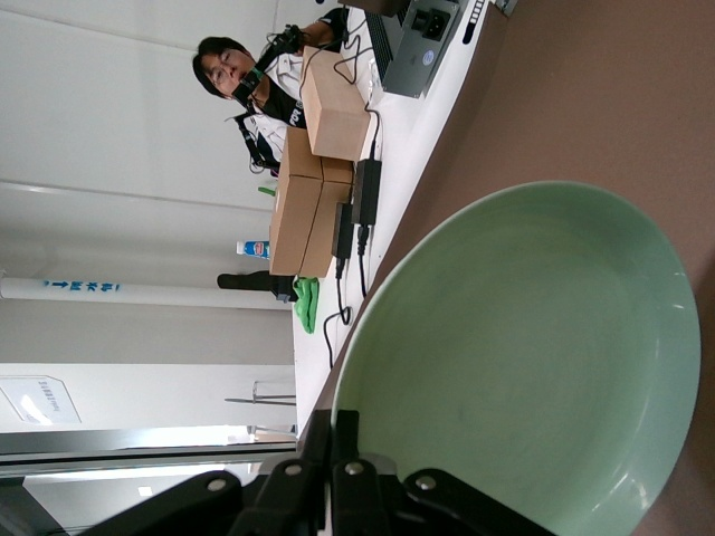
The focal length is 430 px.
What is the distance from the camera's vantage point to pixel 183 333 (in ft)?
7.640

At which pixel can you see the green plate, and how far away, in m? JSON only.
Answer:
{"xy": [525, 357], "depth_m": 0.185}

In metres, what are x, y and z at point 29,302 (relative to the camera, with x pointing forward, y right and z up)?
(2.176, -1.681, -0.148)

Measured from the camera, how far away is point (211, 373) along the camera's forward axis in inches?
90.12

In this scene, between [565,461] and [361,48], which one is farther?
[361,48]

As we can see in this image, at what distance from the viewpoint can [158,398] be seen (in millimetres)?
2322

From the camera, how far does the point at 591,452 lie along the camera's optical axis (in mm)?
197

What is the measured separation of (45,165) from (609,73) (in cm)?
245.1

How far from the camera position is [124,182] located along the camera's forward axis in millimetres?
2159

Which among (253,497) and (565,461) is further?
(565,461)

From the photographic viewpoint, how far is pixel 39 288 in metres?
2.156

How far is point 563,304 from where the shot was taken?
18.1cm

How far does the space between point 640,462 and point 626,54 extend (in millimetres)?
227

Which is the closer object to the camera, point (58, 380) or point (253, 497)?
point (253, 497)

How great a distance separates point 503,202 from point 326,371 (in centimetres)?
82.0

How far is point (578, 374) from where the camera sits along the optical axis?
190mm

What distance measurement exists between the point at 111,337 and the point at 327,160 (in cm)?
186.2

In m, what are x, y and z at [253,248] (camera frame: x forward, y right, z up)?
(1.270, -0.316, 0.071)
